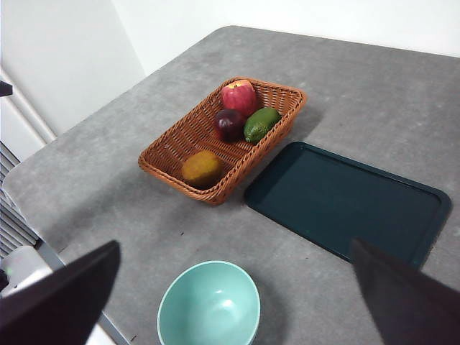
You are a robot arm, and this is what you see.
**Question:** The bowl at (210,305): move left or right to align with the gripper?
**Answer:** Right.

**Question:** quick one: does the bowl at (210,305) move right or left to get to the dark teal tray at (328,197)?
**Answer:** Right.

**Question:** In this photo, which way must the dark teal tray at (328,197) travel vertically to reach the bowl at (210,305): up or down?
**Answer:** Down.

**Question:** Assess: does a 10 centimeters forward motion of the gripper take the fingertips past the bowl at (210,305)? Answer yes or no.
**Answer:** No.

